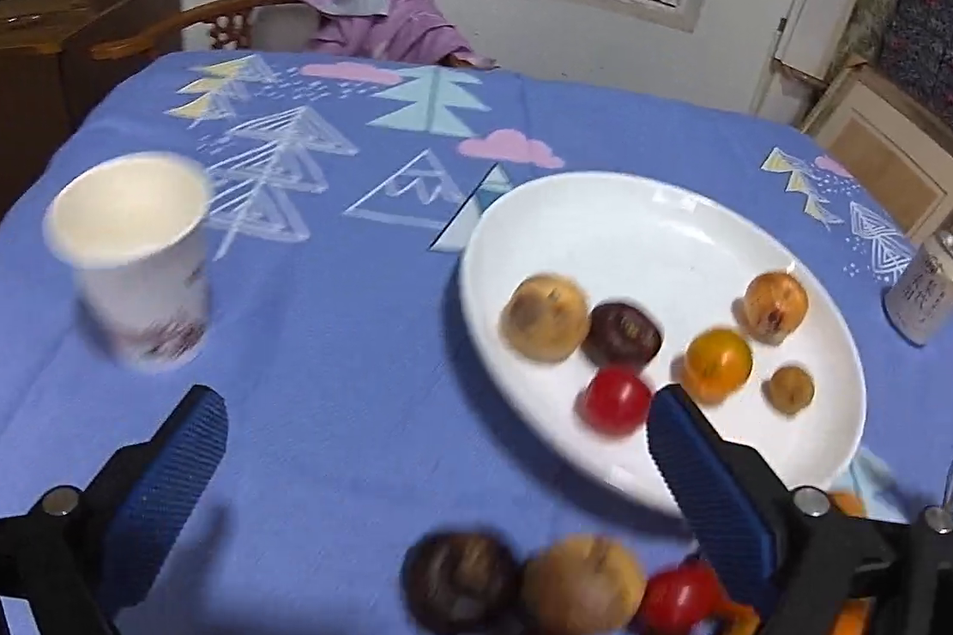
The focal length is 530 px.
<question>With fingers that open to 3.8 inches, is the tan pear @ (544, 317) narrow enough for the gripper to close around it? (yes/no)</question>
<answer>Yes</answer>
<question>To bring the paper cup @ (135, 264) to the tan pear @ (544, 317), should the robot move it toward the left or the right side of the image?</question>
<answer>Right</answer>
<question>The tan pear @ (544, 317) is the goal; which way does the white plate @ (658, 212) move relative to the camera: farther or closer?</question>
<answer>Closer</answer>
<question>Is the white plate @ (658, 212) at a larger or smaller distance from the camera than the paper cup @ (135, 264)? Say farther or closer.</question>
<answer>Farther</answer>
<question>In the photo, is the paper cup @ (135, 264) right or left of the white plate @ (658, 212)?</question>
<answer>Left</answer>
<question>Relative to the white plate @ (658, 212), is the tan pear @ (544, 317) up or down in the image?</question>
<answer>Down</answer>
